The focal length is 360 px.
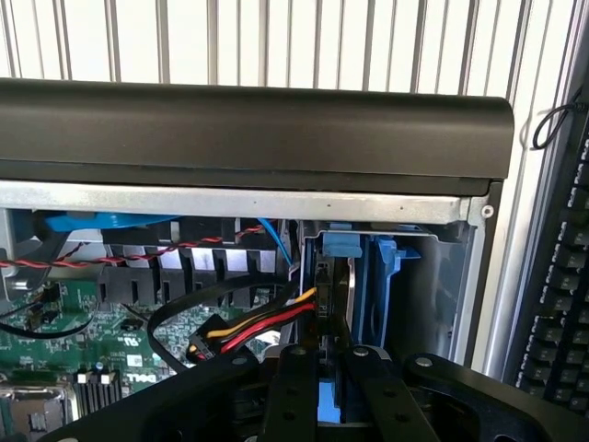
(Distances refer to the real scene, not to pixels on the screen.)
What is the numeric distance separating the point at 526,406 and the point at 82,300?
33.7cm

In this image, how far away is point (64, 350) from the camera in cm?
32.8

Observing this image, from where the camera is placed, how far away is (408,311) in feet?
0.722

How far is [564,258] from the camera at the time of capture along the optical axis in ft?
0.958

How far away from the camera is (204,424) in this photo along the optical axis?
0.091 meters

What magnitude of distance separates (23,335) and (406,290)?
315mm

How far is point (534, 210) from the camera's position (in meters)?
0.319

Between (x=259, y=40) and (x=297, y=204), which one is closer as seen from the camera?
(x=297, y=204)

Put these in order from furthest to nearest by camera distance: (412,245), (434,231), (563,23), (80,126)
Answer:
(563,23) → (412,245) → (434,231) → (80,126)

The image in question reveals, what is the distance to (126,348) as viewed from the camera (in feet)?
1.074

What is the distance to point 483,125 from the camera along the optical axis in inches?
5.24

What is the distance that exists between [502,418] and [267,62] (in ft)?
0.928

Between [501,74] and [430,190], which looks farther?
[501,74]

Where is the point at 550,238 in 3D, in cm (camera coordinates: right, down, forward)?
(21.9, 1.1, 30.6)

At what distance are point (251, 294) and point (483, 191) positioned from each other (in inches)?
5.92

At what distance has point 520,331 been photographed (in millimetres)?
331

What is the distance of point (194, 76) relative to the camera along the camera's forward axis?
0.295m

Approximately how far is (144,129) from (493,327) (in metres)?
0.355

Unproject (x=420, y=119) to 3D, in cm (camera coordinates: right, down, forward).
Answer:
(4.6, -3.9, 13.3)

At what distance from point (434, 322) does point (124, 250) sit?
0.186 m

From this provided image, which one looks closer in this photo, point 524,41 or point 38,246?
point 38,246

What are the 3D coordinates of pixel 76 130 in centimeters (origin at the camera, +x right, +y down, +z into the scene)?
(-8.1, -3.5, 13.3)

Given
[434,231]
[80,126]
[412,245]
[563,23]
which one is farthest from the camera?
[563,23]
